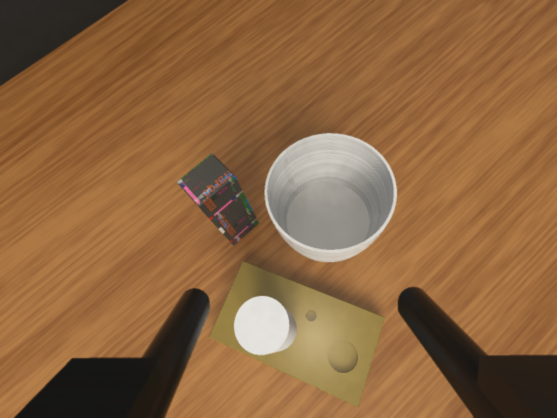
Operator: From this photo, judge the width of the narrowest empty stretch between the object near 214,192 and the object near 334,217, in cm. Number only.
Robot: 1.5
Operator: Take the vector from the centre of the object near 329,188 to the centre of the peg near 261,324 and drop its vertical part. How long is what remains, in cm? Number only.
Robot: 9.4
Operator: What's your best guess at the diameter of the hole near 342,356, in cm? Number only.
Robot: 2.0
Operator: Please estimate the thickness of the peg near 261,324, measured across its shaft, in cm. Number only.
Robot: 3.0
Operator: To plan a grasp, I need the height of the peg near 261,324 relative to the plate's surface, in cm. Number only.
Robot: 6.4
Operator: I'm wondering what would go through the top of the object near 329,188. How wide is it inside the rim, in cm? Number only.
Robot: 8.2
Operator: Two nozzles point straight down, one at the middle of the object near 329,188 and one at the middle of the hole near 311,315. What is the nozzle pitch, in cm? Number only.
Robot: 7.7
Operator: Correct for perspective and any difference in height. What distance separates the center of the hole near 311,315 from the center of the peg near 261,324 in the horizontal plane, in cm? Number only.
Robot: 2.7
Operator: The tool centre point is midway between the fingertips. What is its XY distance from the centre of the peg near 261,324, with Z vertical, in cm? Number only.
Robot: 2.6
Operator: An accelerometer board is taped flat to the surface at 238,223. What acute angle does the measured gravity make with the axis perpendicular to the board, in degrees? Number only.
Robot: 90
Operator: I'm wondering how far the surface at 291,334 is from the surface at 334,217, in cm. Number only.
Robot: 10.7
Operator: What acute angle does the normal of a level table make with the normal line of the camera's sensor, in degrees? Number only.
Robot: 22
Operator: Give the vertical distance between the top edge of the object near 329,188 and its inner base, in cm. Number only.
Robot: 6.0
